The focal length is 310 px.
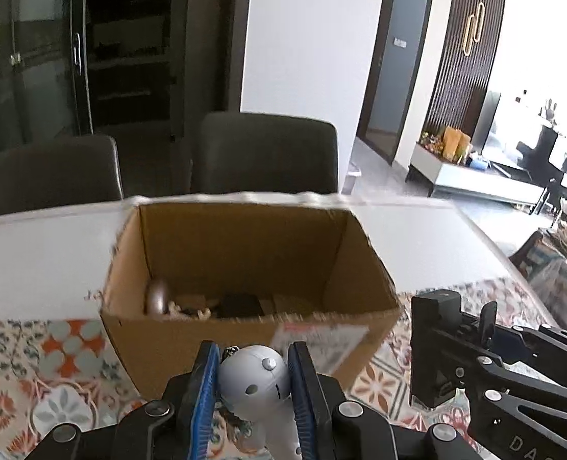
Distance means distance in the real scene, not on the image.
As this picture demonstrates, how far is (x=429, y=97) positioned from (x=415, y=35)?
145.5 centimetres

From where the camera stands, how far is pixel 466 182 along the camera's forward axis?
2.44m

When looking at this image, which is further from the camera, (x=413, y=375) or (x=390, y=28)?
(x=390, y=28)

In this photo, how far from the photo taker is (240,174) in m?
0.78

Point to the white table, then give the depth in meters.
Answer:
(17, 257), 0.399 meters

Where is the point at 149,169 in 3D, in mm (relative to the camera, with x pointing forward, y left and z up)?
(2188, 995, 480)

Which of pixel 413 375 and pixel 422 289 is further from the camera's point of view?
pixel 422 289

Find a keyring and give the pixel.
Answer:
(257, 385)

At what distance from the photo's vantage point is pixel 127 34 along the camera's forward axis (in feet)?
7.97

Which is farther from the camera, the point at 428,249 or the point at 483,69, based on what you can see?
the point at 483,69

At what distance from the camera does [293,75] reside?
1.30 meters

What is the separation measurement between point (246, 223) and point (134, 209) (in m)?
0.12

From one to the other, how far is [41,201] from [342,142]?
4.526ft

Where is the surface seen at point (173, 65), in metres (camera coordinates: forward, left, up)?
(1.344, 0.518, 0.843)

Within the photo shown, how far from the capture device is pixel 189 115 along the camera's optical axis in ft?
4.91

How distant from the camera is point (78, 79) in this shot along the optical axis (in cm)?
108.0

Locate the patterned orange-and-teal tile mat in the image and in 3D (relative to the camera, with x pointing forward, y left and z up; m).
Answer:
[63, 359], at (0.285, 0.263, -0.149)

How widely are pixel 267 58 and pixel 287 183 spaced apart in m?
0.75

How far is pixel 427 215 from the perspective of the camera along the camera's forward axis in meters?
0.71

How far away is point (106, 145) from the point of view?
0.57 m
